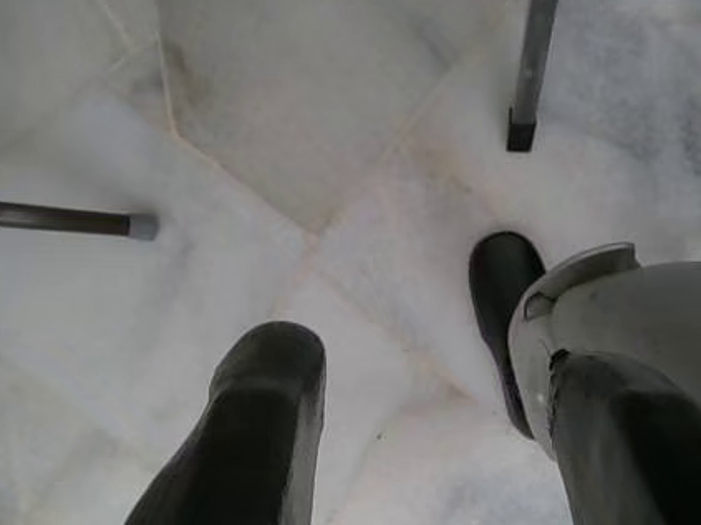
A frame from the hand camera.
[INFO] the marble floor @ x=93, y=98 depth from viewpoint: 66 centimetres.
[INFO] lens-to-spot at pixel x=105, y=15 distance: 65 centimetres.
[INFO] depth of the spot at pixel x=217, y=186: 65 centimetres.
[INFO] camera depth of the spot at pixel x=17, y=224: 59 centimetres.
